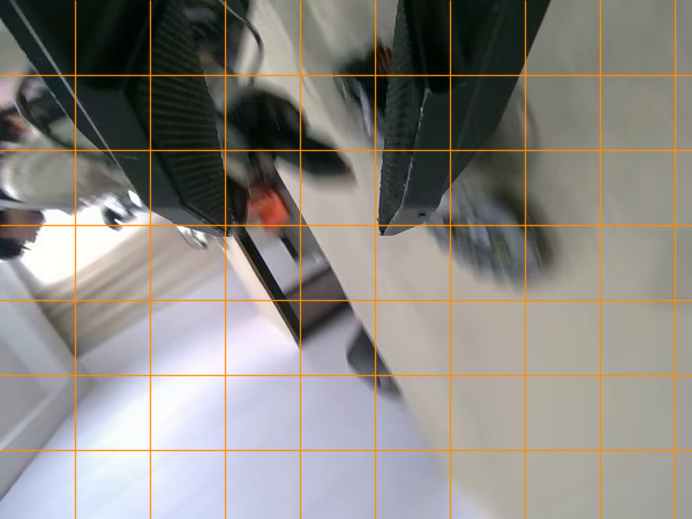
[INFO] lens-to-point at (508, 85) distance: 6.3 cm
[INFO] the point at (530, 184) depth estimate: 21.9 cm
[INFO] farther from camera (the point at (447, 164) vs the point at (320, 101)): the point at (320, 101)
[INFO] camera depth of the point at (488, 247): 25.9 cm
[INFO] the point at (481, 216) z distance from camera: 25.0 cm
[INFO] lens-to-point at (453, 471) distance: 79.0 cm
